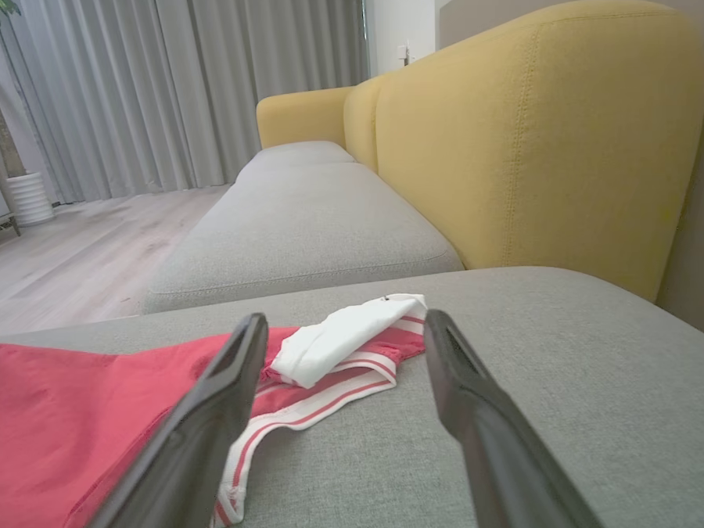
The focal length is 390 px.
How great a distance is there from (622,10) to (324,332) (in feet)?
1.897

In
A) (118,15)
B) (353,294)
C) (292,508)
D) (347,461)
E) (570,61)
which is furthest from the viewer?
(118,15)

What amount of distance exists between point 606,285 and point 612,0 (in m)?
0.390

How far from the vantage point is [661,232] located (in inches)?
23.88

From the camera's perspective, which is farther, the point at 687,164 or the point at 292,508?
the point at 687,164

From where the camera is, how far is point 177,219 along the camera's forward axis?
2536 millimetres

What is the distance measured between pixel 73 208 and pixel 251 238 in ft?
11.487

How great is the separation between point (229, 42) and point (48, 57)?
5.026ft

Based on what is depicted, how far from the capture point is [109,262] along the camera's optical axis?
1.846 metres

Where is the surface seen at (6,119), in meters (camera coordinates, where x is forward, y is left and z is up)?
(3.020, 2.779, 1.171)

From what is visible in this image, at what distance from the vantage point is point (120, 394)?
0.275 metres

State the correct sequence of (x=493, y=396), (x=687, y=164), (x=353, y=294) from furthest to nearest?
1. (x=687, y=164)
2. (x=353, y=294)
3. (x=493, y=396)

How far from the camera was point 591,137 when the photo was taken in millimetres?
541

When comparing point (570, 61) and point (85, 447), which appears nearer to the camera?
point (85, 447)

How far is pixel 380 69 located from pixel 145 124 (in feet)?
6.918

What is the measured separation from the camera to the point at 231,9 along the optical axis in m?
3.267

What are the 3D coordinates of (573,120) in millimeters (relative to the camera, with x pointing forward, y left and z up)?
(535, -296, 191)

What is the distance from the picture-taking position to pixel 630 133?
1.778 feet

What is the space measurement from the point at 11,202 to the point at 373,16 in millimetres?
2907

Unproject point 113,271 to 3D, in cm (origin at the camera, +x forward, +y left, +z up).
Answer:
(172.9, 109.2, -3.2)

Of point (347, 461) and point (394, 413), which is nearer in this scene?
point (347, 461)

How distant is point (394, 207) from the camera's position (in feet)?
2.852

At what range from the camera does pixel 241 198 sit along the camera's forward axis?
109.6 cm
